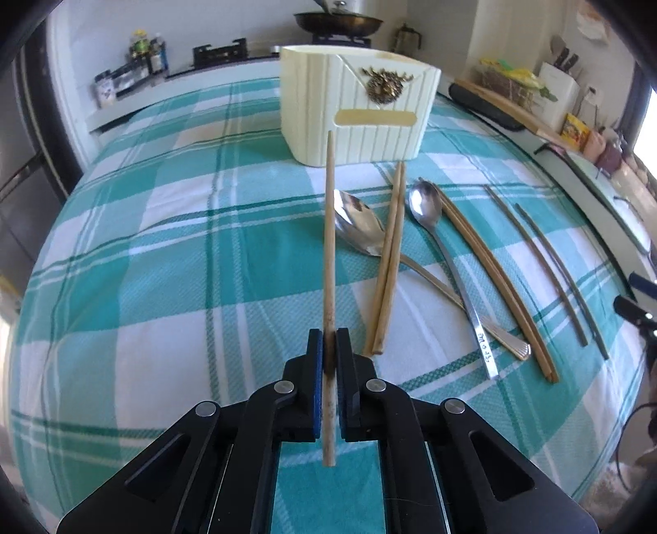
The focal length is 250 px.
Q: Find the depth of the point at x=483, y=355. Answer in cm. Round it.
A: 14 centimetres
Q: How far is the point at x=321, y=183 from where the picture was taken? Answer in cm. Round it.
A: 24 centimetres
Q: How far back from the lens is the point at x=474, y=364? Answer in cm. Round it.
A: 14 centimetres
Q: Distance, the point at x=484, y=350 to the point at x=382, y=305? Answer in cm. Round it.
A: 8 centimetres
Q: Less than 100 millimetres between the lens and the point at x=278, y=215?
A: no
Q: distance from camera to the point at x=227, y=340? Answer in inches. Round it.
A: 6 inches
